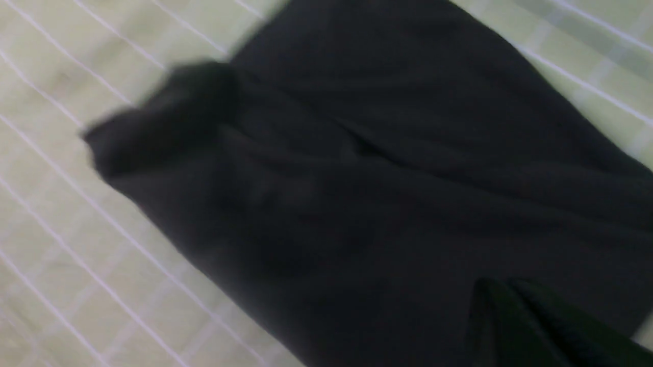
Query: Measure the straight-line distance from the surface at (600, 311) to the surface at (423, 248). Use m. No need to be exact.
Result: About 0.11 m.
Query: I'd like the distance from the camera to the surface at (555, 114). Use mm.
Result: About 280 mm.
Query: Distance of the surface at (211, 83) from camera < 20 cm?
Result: No.
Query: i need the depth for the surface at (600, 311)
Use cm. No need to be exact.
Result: About 27 cm.
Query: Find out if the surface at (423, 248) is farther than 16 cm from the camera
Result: Yes.
